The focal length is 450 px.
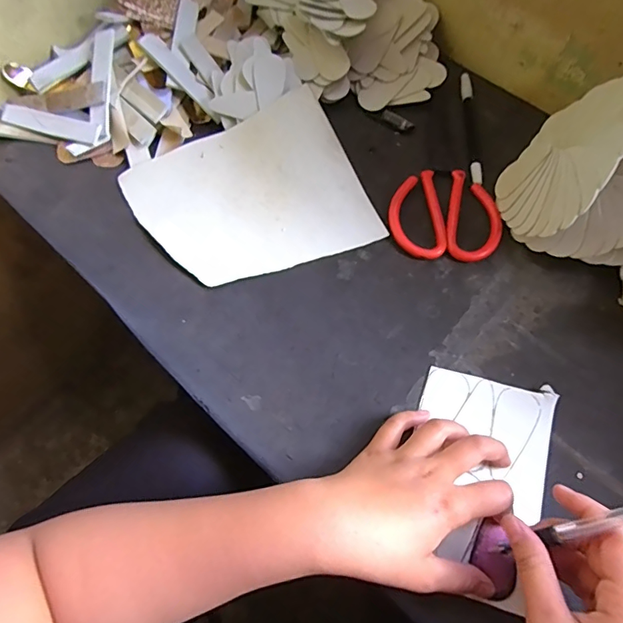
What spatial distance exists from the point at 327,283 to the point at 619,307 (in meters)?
0.249

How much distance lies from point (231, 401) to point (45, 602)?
15.8 cm

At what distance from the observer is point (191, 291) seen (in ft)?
1.197

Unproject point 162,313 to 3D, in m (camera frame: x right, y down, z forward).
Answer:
(-0.117, 0.002, 0.353)

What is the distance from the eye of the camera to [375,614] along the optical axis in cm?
69.1

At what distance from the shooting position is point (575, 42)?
0.413m

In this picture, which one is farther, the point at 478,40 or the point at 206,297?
the point at 478,40

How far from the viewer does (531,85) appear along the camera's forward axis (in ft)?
1.520

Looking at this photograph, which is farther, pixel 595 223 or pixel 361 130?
pixel 361 130

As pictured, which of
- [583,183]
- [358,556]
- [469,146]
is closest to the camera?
[358,556]

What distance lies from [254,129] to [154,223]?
5.35 inches

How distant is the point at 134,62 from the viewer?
44.6 centimetres

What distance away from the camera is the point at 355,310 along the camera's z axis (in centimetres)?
37.6

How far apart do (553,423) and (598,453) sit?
36mm

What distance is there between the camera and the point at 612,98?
346mm

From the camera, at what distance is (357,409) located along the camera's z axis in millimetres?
346

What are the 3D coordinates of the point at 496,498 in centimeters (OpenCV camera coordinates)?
(11.6, 11.8, 28.2)

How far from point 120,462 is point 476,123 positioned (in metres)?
0.464

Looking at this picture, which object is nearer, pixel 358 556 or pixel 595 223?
pixel 358 556

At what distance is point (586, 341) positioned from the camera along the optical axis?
370mm

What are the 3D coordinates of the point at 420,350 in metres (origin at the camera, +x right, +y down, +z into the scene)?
(0.089, 0.032, 0.366)

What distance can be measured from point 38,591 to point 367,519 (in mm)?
196

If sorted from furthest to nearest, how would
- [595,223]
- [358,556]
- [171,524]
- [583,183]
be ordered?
[595,223], [583,183], [171,524], [358,556]
